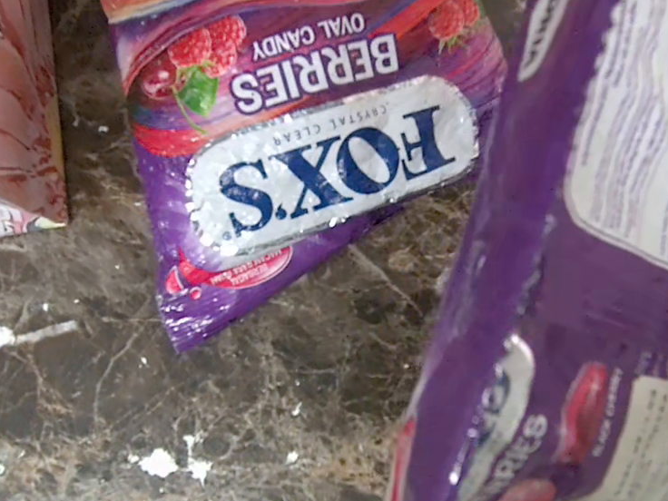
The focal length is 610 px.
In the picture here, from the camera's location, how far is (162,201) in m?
0.191

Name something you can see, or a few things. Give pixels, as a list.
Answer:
- purple packet (598, 263)

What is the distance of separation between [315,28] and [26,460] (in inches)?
5.99

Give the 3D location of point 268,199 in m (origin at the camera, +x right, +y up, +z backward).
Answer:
(-0.019, 0.015, -0.186)

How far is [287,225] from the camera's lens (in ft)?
0.616

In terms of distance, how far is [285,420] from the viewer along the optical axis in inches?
7.86

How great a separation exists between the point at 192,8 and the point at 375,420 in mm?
133

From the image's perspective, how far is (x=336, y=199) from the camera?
7.38 inches

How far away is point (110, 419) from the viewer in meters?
0.203

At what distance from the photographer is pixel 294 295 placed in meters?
0.205

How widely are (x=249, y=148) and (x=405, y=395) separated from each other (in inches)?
3.47

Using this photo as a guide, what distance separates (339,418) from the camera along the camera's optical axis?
0.199 m

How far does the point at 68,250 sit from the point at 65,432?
53 mm

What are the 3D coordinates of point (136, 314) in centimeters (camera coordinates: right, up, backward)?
(-6.2, -1.9, -20.7)

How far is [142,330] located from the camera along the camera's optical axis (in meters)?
0.206
